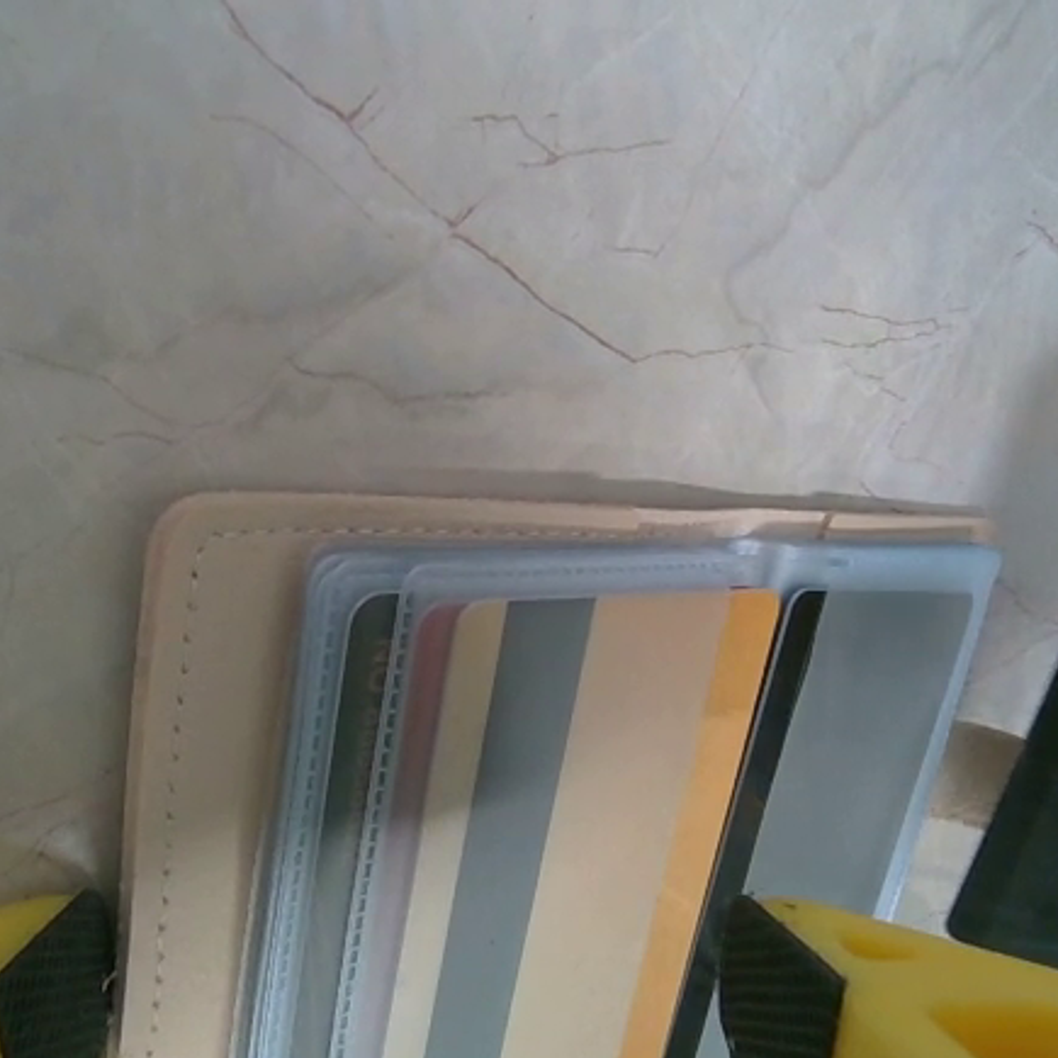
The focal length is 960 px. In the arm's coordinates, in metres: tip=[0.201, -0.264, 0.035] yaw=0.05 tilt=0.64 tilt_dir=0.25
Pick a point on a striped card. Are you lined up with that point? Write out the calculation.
Striped card: at (570, 850)
Spot straight below the gripper: (342, 880)
Gap right in the picture ~ 0.032 m
Gap up in the picture ~ -0.007 m, after correcting for the viewing angle (in raw pixels, the point is above the landing spot)
Picture right, in the arm's axes = (cos(yaw), sin(yaw)) = (cos(0.05), sin(0.05)) = (0.999, 0.050)
Picture up, in the arm's axes = (-sin(yaw), cos(yaw)) = (-0.050, 0.999)
Move = gap right * picture right + gap up * picture up = 0.032 * (0.999, 0.050) + (-0.007) * (-0.050, 0.999) = (0.032, -0.005) m
Goal = tip + move = (0.201, -0.264) + (0.032, -0.005) = (0.233, -0.269) m
Length of the move = sqrt(0.032**2 + (-0.005)**2) = 0.032 m
Lined up (within 0.02 m)? 0.032 >= 0.02, so no
